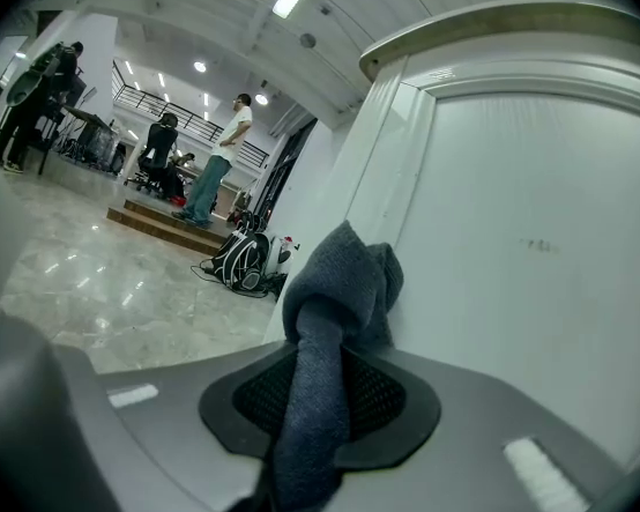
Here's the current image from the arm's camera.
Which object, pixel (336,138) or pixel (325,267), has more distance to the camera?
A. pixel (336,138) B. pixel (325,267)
A
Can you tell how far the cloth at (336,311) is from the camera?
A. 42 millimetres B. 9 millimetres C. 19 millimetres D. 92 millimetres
D
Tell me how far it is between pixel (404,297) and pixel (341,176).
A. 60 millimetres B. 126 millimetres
B
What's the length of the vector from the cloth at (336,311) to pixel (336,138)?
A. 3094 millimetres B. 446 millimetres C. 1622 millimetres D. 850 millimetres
A
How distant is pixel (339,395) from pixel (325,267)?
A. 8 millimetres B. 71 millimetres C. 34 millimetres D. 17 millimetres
B
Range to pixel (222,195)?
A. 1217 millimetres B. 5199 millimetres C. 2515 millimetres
B
